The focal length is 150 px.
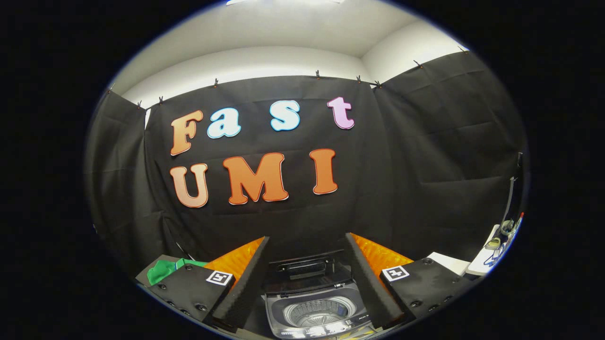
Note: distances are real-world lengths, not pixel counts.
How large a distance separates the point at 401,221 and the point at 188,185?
5.047ft

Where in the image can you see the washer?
(309, 302)

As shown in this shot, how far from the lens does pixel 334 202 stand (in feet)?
3.13

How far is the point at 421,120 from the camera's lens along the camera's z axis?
0.82m

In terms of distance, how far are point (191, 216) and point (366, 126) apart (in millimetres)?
1472

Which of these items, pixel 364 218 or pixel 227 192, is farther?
pixel 364 218

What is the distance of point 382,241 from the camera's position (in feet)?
3.27

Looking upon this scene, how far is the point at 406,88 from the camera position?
0.86m

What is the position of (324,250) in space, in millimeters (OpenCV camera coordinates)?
(125, 612, 911)

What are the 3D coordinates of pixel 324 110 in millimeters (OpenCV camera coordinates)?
(130, -512, 999)

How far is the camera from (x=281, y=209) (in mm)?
873

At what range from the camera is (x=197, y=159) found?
0.76m

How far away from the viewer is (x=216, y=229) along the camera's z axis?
78.3 cm

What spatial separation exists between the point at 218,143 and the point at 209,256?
3.102ft

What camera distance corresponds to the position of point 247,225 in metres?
0.82

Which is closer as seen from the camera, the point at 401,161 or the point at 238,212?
the point at 238,212

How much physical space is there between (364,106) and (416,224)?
1160 millimetres

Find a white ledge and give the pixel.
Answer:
(482,264)
